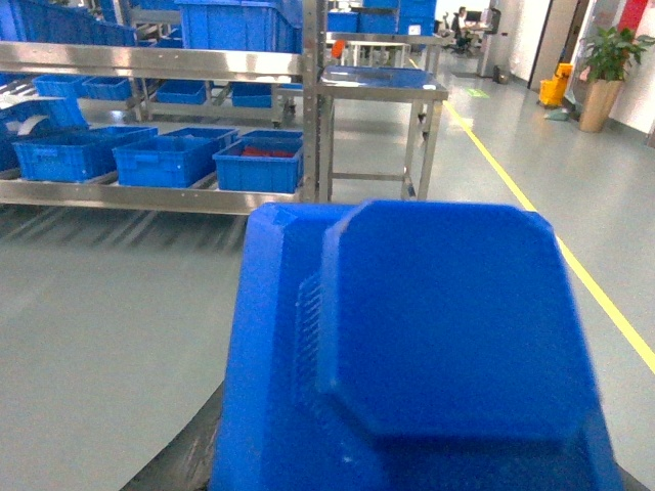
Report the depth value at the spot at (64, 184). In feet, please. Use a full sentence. The z-distance from the camera to the spot at (64, 184) is 5.9 ft.
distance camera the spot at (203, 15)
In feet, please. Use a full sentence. From where the picture was taken, the spot at (203, 15) is about 4.7 ft away.
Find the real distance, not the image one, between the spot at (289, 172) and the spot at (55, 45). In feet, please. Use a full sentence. In the real scene, the spot at (289, 172) and the spot at (55, 45) are separated by 3.1 ft, point to point.
